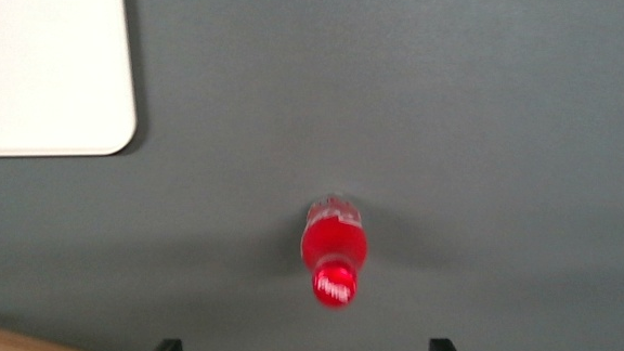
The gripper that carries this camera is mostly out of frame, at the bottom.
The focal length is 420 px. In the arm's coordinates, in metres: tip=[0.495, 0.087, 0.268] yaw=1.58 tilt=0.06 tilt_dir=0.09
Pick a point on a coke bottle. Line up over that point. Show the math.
Coke bottle: at (332, 250)
Where the gripper would land: (313, 240)
Offset right in the picture ≈ 0.013 m
Offset up in the picture ≈ 0.000 m
Picture right, in the arm's axes = (cos(yaw), sin(yaw)) = (cos(1.58), sin(1.58)) = (-0.009, 1.000)
Picture up, in the arm's axes = (-sin(yaw), cos(yaw)) = (-1.000, -0.009)
Move = offset right * picture right + offset up * picture up = 0.013 * (-0.009, 1.000) + 0.000 * (-1.000, -0.009) = (0.000, 0.013) m
Target = tip + move = (0.495, 0.087) + (0.000, 0.013) = (0.495, 0.100) m
Distance to move = sqrt(0.000^2 + 0.013^2) = 0.013 m
Lined up to begin with (within 0.02 m)? 0.013 < 0.02, so yes
